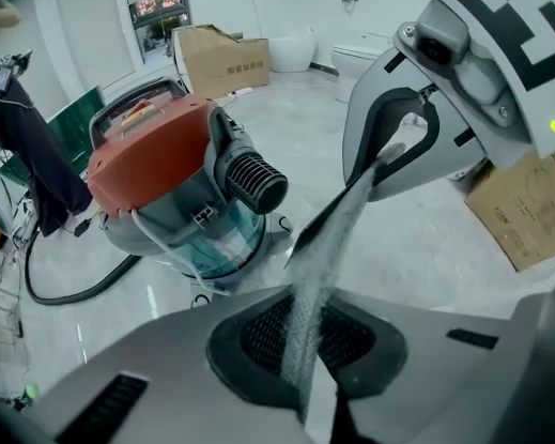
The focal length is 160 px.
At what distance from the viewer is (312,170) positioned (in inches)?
26.97

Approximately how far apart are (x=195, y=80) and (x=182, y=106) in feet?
4.824

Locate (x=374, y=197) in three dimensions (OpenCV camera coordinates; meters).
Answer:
(0.077, -0.019, 0.113)

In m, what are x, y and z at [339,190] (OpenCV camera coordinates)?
(0.253, -0.127, 0.619)

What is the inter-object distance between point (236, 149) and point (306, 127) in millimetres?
892

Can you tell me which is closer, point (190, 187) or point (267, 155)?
point (190, 187)

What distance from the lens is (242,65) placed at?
3.499ft

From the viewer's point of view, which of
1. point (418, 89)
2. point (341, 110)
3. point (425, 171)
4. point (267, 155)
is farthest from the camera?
point (341, 110)

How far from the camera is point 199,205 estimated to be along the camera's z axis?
200 millimetres

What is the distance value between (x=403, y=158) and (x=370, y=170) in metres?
0.027

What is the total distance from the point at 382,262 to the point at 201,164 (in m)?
0.570

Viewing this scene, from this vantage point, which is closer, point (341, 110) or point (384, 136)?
point (384, 136)

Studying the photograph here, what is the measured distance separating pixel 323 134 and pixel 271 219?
0.673 meters

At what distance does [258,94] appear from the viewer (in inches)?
46.99

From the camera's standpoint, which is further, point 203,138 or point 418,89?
point 203,138

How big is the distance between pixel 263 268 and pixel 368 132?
18.75 inches

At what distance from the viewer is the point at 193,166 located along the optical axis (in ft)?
0.554

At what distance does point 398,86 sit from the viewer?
2.33 inches

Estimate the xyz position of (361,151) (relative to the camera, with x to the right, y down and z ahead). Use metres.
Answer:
(0.062, -0.052, 0.102)

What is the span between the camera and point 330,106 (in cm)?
103.5

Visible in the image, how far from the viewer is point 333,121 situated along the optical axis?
0.905 m

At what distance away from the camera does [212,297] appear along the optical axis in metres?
0.371

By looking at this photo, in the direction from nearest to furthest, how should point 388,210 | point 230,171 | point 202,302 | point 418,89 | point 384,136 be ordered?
1. point 418,89
2. point 384,136
3. point 230,171
4. point 202,302
5. point 388,210
